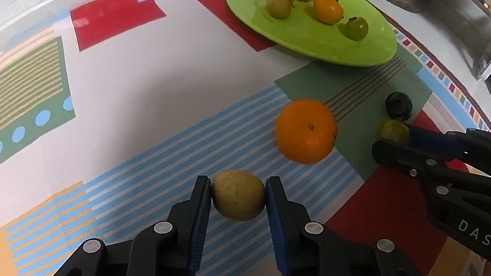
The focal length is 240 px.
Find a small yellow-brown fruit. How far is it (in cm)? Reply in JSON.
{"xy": [238, 195], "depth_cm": 10.6}
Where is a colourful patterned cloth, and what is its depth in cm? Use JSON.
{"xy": [103, 99], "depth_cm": 17.2}
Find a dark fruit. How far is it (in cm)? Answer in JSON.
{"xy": [399, 105], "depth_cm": 17.7}
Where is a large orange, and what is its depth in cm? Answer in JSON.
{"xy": [305, 130], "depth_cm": 13.6}
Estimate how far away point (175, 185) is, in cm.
14.2
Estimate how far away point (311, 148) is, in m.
0.136
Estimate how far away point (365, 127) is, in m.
0.181
